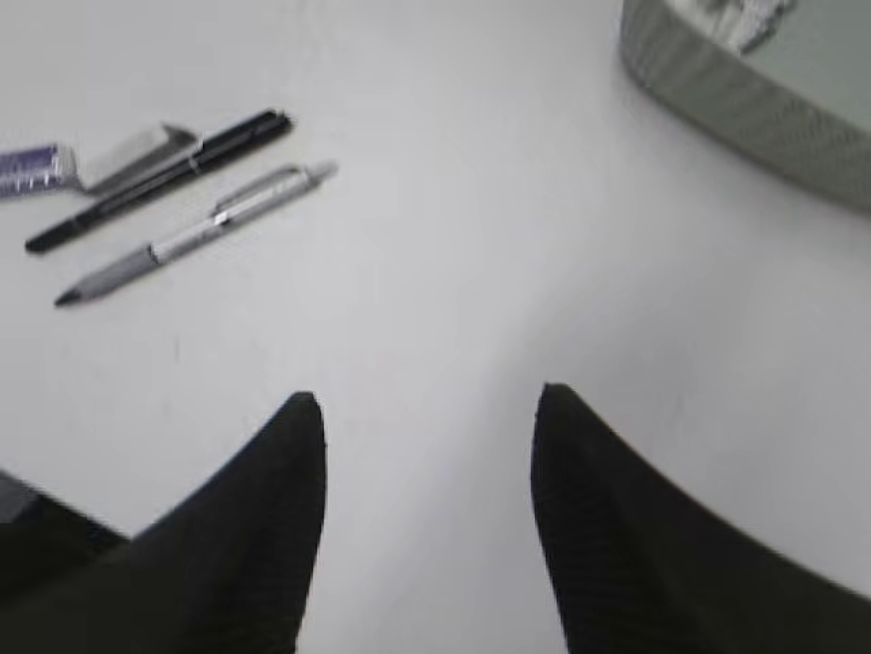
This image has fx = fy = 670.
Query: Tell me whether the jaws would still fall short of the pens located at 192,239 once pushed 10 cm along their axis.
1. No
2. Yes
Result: 2
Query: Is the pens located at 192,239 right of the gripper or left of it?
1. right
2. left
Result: 2
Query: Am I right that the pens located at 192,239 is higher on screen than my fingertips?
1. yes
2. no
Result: 1
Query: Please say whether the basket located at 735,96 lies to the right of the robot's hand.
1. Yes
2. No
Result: 1
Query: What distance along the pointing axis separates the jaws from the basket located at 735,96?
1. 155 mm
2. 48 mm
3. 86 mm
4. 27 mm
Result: 1
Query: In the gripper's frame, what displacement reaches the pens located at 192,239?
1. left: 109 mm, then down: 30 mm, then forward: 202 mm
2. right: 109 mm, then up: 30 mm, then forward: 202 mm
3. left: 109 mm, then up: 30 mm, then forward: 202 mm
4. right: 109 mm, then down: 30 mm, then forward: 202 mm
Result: 1
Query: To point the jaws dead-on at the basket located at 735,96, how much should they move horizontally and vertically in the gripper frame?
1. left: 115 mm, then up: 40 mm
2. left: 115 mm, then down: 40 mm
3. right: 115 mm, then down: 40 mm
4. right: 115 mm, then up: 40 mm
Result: 4
